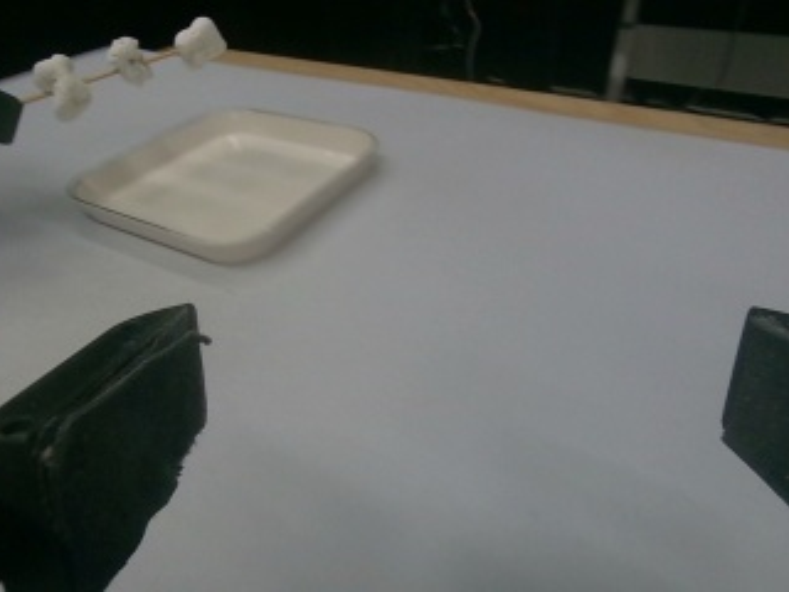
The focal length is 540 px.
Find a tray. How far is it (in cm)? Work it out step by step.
Location: (218, 188)
Opposite edges: (133, 230), (355, 128)
Size in pixels = √((355 - 133)² + (230 - 128)²) = 244 px
Real size ≈ 15.8 cm
Distance from the camera = focal length · real size / size in pixels = 540 · 15.8 / 244 = 35.0 cm
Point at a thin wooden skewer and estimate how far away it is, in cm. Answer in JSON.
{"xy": [161, 55], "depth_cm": 58.2}
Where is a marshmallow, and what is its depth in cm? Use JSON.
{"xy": [126, 62], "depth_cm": 28.4}
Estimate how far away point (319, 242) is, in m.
0.293
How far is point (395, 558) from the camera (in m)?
0.162
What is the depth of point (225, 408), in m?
0.208
